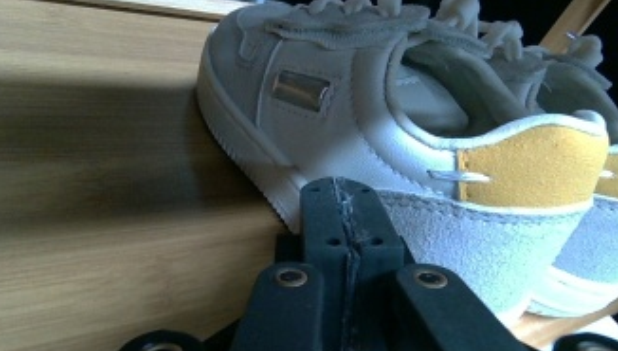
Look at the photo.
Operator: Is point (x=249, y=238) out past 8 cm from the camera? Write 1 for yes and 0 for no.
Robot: 1
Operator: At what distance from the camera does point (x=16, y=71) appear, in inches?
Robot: Point (x=16, y=71) sits about 5.8 in away.
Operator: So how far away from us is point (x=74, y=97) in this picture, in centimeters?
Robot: The depth is 14.9 cm.
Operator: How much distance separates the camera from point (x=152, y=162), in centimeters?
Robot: It's roughly 14.1 cm from the lens.
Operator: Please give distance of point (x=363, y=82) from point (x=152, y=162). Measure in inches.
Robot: Looks like 3.1 in.
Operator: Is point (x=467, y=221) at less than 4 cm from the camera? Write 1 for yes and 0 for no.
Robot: 0
